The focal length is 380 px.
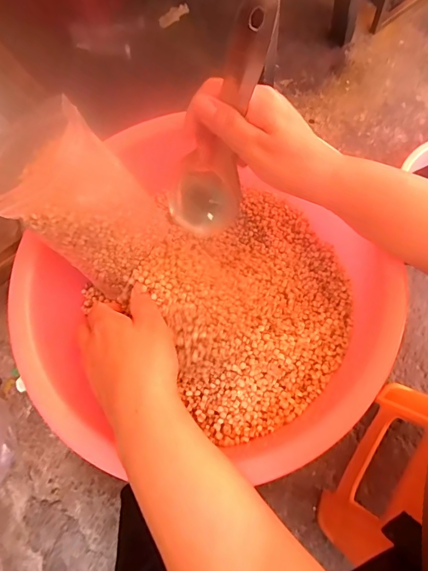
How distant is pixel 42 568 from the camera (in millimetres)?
711

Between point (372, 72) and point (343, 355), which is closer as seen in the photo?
point (343, 355)

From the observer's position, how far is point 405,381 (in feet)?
2.518

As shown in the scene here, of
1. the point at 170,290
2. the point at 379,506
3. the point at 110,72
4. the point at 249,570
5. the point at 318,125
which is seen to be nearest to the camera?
the point at 249,570

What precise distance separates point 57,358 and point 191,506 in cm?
17.3

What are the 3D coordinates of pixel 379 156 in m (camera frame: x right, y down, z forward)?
(0.421, -0.332, 0.917)

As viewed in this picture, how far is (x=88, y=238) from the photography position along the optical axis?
1.018 feet

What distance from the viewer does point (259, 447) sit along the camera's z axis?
1.027 feet

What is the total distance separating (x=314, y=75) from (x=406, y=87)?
0.844ft

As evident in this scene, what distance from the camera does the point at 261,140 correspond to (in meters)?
0.261

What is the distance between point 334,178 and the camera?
0.267 meters

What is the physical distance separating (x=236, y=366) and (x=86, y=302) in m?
0.168

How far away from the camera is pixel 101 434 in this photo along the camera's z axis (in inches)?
11.83

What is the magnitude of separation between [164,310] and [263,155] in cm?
15.2

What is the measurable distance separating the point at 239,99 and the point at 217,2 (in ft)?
4.322

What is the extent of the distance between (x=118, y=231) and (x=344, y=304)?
217mm

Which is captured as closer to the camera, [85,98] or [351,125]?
[351,125]

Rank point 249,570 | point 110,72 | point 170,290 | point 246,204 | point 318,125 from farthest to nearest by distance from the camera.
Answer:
point 110,72
point 318,125
point 246,204
point 170,290
point 249,570

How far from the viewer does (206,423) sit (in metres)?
0.338

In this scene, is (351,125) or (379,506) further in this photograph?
(351,125)

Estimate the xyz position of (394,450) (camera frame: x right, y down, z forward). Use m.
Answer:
(0.345, 0.309, 0.731)

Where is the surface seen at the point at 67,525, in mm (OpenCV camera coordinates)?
(-258, 423, 740)

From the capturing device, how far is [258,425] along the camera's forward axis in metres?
0.326
